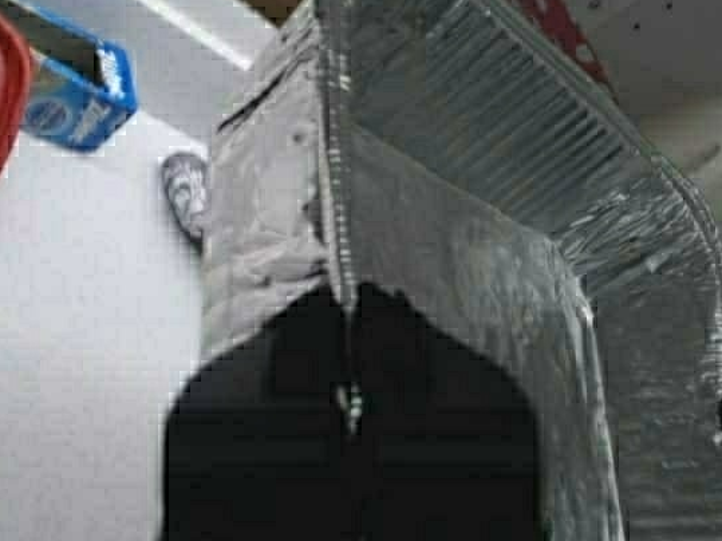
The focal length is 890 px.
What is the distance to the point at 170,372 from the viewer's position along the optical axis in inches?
22.39

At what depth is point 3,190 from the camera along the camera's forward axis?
20.85 inches

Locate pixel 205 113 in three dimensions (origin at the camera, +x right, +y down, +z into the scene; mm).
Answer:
(-128, -130, 737)

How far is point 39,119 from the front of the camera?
57.8 cm

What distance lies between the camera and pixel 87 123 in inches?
23.73

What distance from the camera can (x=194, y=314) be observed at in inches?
24.11

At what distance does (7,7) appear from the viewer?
1.817 feet

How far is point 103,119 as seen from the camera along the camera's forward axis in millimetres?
607

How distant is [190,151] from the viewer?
706 millimetres

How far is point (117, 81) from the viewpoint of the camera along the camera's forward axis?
0.613m
